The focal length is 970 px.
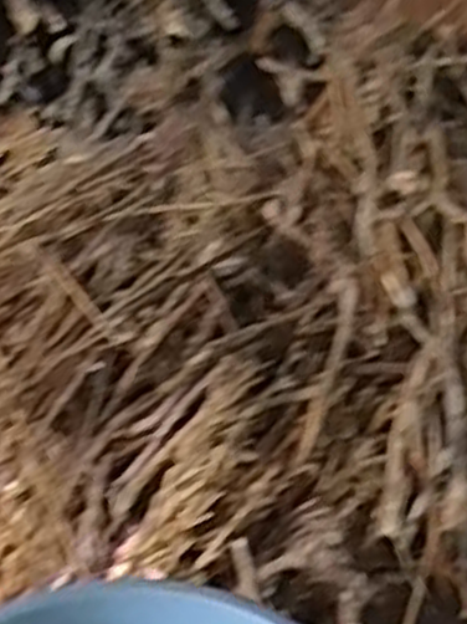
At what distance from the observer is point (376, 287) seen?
1.221 m

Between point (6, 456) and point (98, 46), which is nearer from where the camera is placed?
point (6, 456)

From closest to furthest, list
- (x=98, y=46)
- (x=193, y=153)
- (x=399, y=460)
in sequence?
(x=399, y=460) < (x=193, y=153) < (x=98, y=46)

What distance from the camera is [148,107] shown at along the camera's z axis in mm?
1605

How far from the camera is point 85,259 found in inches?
51.49

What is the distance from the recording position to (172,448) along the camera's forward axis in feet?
4.007

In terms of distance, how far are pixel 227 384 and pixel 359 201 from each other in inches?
11.35

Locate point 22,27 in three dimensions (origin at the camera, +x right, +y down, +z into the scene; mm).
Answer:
(-379, -511, 1717)

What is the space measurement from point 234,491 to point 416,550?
0.932 feet

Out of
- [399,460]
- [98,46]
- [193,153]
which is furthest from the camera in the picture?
[98,46]

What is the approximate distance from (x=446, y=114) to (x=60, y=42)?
81.1 cm

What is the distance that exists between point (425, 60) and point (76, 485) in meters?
0.738

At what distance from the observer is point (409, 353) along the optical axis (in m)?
1.276

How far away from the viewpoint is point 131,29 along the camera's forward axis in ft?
5.371

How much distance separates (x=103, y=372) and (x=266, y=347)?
0.208 m

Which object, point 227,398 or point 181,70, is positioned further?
point 181,70

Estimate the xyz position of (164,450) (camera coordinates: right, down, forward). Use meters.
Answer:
(-0.087, 0.173, 1.238)

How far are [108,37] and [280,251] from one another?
646mm

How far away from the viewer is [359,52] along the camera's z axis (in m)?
1.379

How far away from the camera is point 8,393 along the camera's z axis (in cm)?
120.5

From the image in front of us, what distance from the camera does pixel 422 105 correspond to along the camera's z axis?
49.37 inches

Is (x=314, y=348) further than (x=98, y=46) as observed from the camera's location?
No

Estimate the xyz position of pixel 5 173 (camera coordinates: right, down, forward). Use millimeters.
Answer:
(-383, -233, 1619)
